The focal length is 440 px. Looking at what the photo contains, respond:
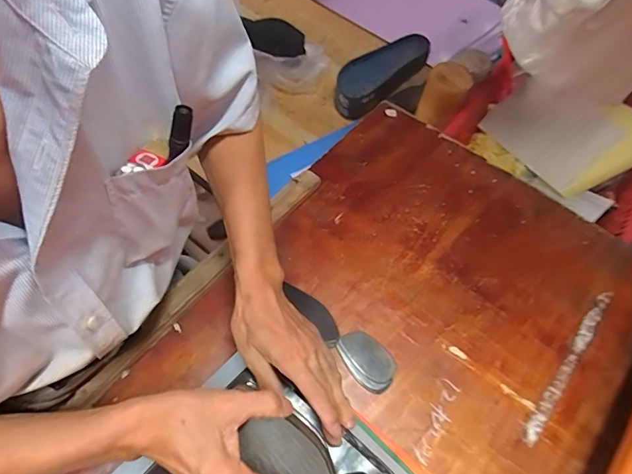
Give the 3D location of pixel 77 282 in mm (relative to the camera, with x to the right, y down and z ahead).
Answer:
(-170, 33, 318)

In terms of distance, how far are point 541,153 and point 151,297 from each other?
0.884 meters

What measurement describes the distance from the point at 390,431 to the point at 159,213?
34.5 cm

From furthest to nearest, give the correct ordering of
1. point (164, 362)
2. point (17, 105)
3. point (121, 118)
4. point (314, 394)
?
point (164, 362), point (314, 394), point (121, 118), point (17, 105)

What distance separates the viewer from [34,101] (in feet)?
0.722

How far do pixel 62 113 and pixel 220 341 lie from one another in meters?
0.371

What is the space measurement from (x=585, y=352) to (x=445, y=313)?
0.587 ft

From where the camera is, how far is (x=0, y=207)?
242 millimetres

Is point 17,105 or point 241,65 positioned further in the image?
point 241,65

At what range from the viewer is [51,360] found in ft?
1.182

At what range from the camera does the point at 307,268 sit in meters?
0.591

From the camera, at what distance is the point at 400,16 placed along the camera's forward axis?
1.949 meters

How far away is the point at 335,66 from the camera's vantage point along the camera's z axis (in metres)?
1.078

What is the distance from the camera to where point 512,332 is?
1.842ft

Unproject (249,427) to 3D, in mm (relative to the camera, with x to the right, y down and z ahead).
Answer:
(-60, 171, 401)

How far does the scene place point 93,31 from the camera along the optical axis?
0.697 ft

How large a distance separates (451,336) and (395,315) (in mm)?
73

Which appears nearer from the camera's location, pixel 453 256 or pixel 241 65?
pixel 241 65

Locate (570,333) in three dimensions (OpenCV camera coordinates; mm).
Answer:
(323, 122, 565)

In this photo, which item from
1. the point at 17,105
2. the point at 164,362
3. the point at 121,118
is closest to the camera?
the point at 17,105

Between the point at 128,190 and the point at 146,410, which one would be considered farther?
the point at 146,410

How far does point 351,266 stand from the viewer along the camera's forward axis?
59.7 cm

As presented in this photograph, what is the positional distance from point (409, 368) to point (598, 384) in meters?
0.236
